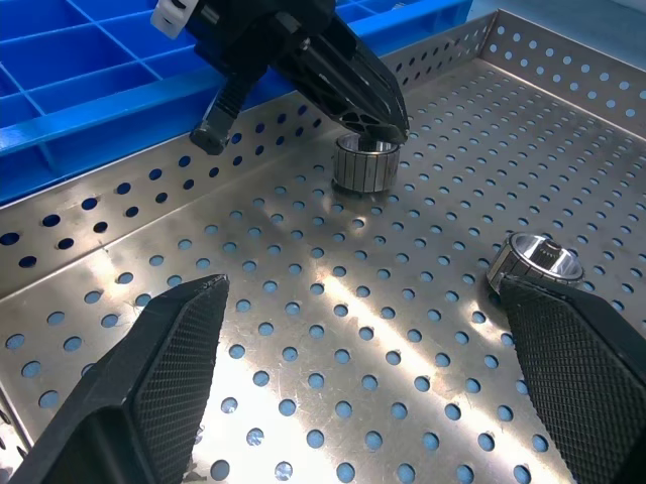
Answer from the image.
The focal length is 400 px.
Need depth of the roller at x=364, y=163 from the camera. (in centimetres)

22.3

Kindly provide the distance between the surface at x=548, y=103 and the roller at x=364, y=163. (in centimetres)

22.2

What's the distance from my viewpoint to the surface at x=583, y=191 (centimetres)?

27.0

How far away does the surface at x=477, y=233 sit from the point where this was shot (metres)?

0.234

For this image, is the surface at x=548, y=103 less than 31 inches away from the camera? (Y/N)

Y.

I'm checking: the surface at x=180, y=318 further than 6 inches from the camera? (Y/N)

N.

